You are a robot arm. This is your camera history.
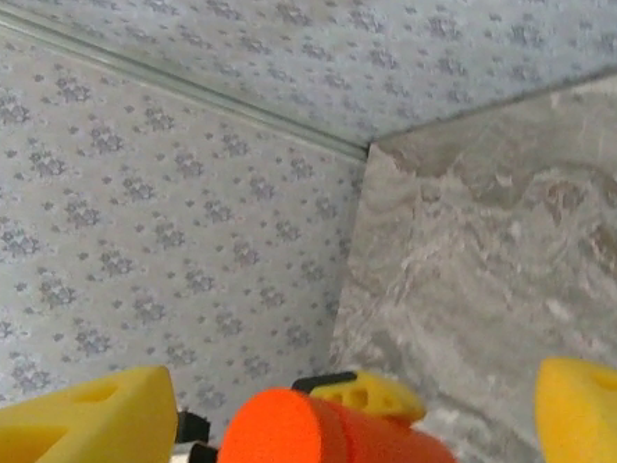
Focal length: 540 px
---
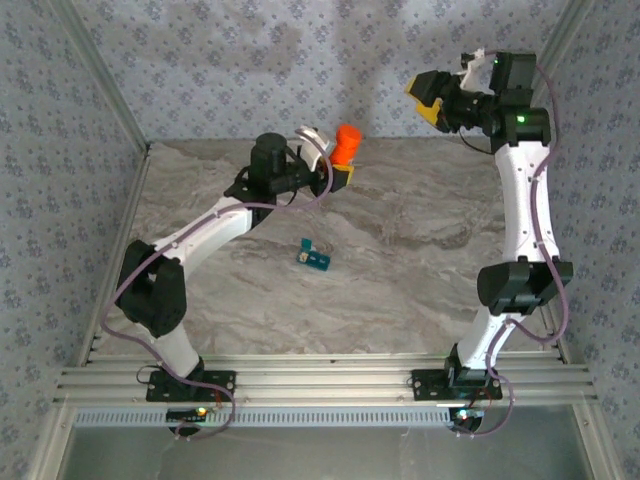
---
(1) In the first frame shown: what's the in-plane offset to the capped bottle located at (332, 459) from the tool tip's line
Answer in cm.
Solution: left by 0.6 cm / down by 10.5 cm
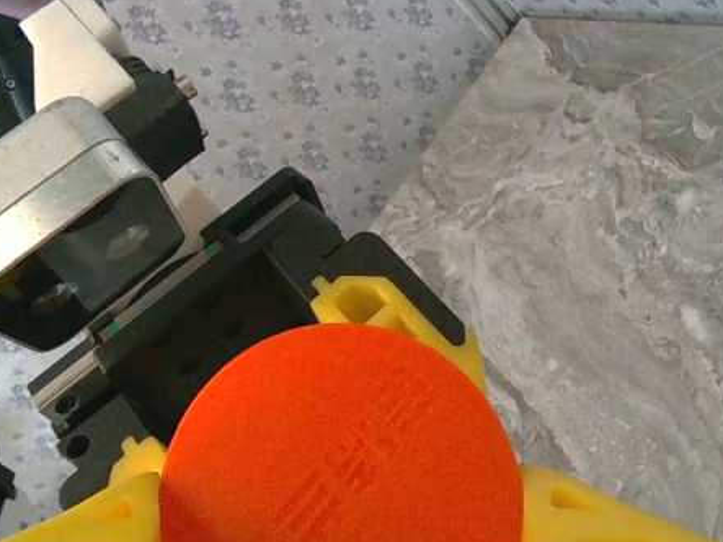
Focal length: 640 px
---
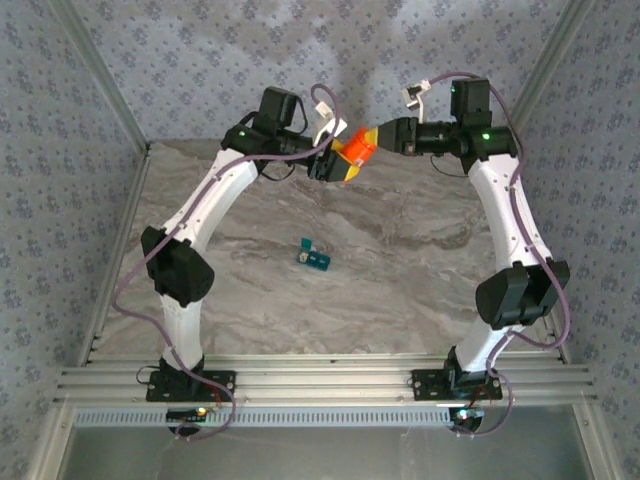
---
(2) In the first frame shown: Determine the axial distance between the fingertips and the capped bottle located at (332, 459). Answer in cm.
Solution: 6.6 cm
